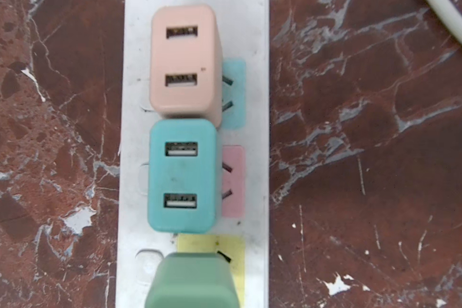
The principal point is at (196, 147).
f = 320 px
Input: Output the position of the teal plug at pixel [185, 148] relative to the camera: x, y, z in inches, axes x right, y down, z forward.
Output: (0.0, -0.1, 5.0)
